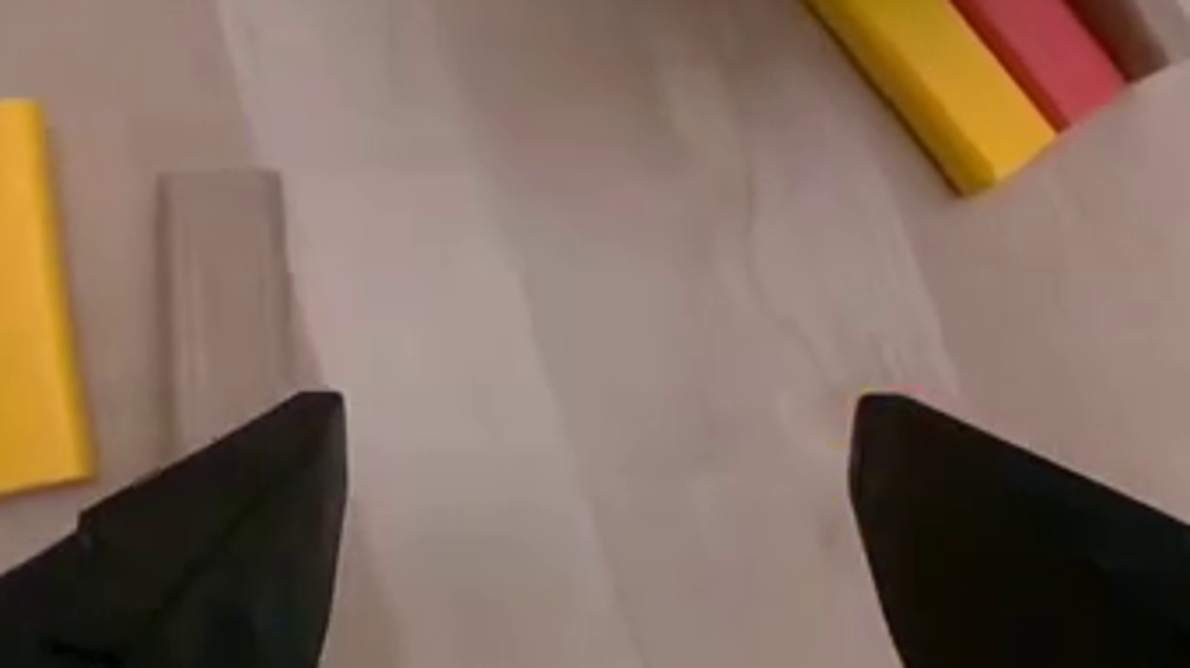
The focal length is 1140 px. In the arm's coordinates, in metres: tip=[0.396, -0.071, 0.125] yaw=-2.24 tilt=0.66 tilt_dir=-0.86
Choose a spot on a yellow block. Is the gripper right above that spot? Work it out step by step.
Yellow block: pixel (19, 435)
Where the gripper would land: (462, 505)
Offset right in the image ≈ -0.083 m
Offset up in the image ≈ 0.010 m
Image right, in the arm's axes = (cos(yaw), sin(yaw)) = (cos(-2.24), sin(-2.24)) = (-0.620, -0.784)
Image up, in the arm's axes = (-sin(yaw), cos(yaw)) = (0.784, -0.620)
Move = offset right × image right + offset up × image up = -0.083 × (-0.620, -0.784) + 0.010 × (0.784, -0.620) = (0.059, 0.059) m
New position = tip + move = (0.396, -0.071) + (0.059, 0.059) = (0.455, -0.012) m
Distance to move = √(0.059² + 0.059²) = 0.083 m
Lined up (within 0.02 m)? 0.083 ≥ 0.02, so no
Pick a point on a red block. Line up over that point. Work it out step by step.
Red block: pixel (1023, 19)
Where the gripper would land: (462, 505)
Offset right in the image ≈ 0.131 m
Offset up in the image ≈ 0.114 m
Image right, in the arm's axes = (cos(yaw), sin(yaw)) = (cos(-2.24), sin(-2.24)) = (-0.620, -0.784)
Image up, in the arm's axes = (-sin(yaw), cos(yaw)) = (0.784, -0.620)
Move = offset right × image right + offset up × image up = 0.131 × (-0.620, -0.784) + 0.114 × (0.784, -0.620) = (0.008, -0.173) m
New position = tip + move = (0.396, -0.071) + (0.008, -0.173) = (0.404, -0.244) m
Distance to move = √(0.008² + (-0.173)²) = 0.173 m
Lined up before moving (within 0.02 m)? 0.173 ≥ 0.02, so no
